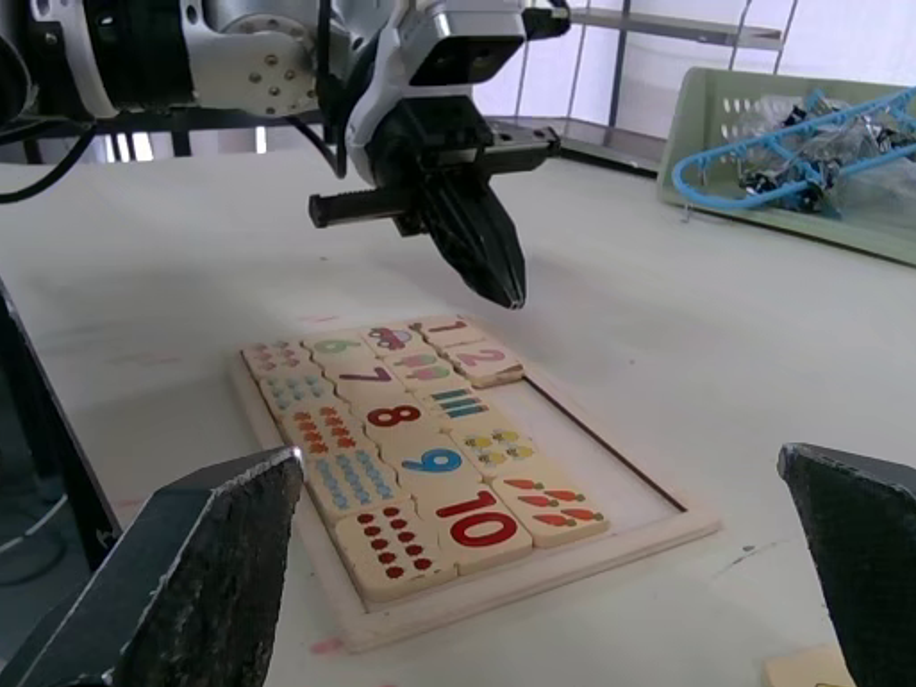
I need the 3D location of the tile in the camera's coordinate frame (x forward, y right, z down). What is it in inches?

8.1, -0.9, 1.5

